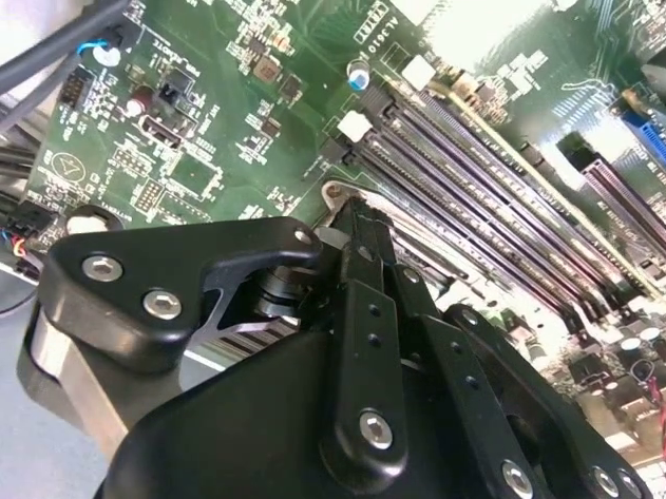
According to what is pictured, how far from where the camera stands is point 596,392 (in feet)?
0.713

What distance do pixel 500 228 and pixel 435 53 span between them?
7.2 cm

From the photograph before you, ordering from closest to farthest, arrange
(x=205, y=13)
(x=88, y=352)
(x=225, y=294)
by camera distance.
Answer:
(x=88, y=352) < (x=225, y=294) < (x=205, y=13)

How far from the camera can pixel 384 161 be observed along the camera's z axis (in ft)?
0.492

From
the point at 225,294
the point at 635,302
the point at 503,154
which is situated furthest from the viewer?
the point at 635,302

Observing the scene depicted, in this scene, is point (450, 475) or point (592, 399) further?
point (592, 399)

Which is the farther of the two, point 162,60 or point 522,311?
point 522,311

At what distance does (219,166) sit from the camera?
0.517 feet

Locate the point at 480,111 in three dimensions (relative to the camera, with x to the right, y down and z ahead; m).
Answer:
(0.050, -0.047, 0.141)

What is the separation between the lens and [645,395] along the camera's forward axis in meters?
0.213

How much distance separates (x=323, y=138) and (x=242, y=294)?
7.0 cm

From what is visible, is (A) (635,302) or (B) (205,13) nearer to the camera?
(B) (205,13)

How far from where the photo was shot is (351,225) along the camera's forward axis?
13.8 cm

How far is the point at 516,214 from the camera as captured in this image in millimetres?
161

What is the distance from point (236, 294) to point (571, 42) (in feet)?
0.409

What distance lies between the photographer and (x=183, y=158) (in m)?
0.156

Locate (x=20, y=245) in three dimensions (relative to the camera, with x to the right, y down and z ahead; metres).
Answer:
(-0.121, -0.002, 0.160)

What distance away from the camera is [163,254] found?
0.080 m

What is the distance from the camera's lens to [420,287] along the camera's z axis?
120 millimetres

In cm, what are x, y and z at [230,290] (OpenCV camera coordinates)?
(-2.3, 0.9, 9.5)

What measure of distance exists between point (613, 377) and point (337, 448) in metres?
0.215

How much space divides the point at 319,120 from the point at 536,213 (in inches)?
3.61

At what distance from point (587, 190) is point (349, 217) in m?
0.093
